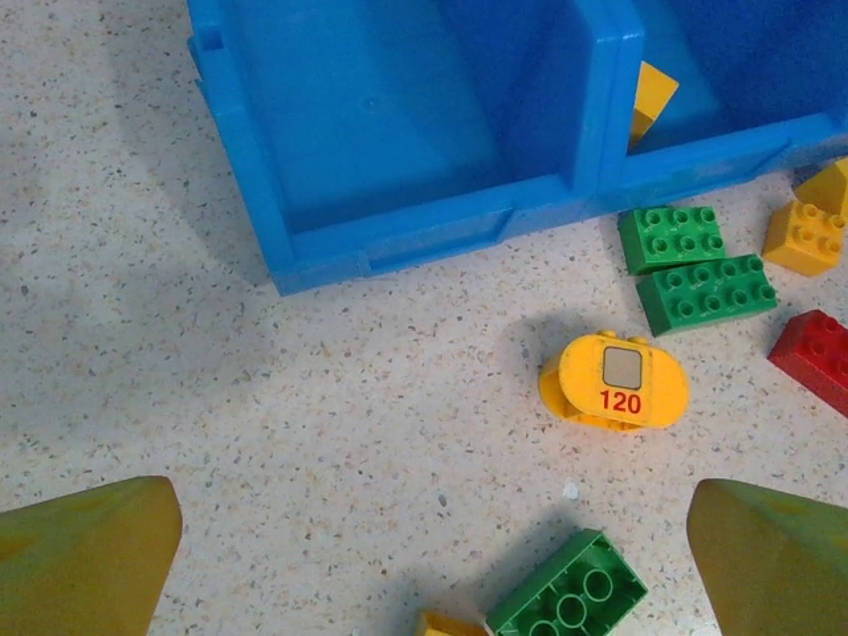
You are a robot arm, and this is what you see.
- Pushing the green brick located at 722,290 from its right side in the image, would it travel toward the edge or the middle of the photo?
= the middle
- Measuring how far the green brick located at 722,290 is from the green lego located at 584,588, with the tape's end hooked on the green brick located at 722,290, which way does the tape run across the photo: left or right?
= left
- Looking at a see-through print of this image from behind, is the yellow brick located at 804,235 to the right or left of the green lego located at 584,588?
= left
